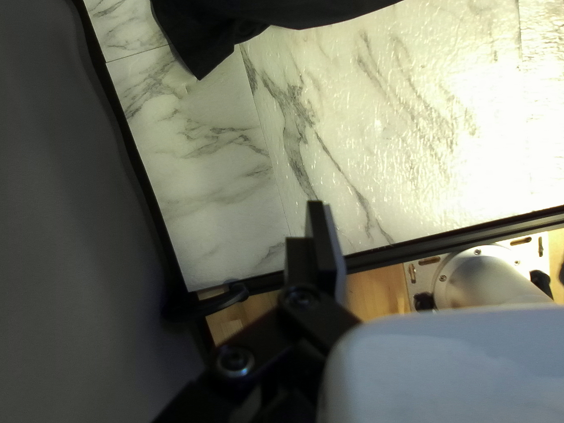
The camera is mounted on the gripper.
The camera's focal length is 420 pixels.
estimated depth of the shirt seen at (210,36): 47 cm
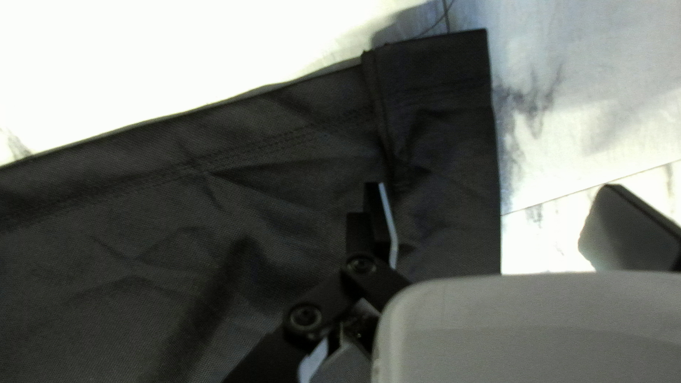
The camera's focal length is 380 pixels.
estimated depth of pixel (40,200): 16 cm
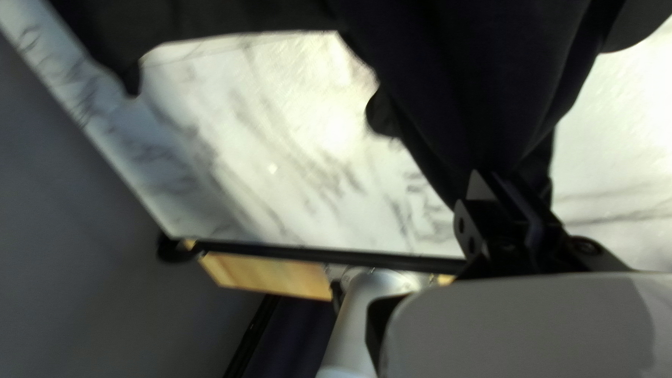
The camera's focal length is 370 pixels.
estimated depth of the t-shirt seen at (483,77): 13 cm
